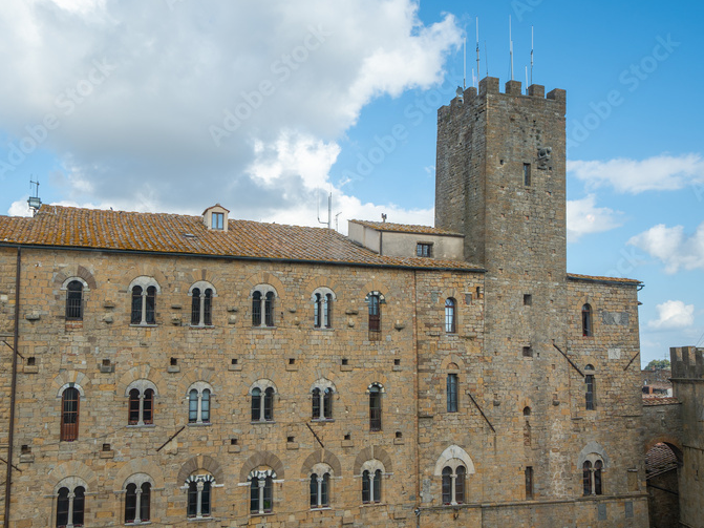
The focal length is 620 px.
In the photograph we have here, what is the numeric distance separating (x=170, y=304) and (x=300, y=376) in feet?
19.1

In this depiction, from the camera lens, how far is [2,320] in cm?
2116

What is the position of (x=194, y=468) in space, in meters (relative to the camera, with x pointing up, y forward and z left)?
(-7.66, 22.58, 5.89)

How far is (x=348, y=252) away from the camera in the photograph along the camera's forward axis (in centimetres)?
2720

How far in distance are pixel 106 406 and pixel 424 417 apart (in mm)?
12644

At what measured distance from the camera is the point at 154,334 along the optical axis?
2282 cm

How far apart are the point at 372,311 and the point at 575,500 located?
40.7 feet

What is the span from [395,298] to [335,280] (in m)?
2.75

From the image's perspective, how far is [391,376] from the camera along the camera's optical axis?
84.7ft

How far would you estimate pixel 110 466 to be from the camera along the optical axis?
21.6 m

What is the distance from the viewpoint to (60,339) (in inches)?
854

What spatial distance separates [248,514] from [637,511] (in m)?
18.1

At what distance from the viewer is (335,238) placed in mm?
29558

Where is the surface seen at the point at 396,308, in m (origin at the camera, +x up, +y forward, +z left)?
(-1.89, 26.33, -1.86)

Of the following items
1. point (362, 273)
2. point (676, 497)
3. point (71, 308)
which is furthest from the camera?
point (676, 497)

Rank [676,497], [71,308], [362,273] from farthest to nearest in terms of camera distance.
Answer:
[676,497], [362,273], [71,308]

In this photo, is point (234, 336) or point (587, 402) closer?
point (234, 336)

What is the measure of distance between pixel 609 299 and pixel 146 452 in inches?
865

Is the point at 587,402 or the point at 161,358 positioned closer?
the point at 161,358

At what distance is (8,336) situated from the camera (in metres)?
21.1

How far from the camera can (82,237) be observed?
75.4ft

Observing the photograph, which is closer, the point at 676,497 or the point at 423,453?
the point at 423,453

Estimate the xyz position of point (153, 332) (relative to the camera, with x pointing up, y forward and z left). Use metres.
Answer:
(-2.56, 22.81, 7.43)
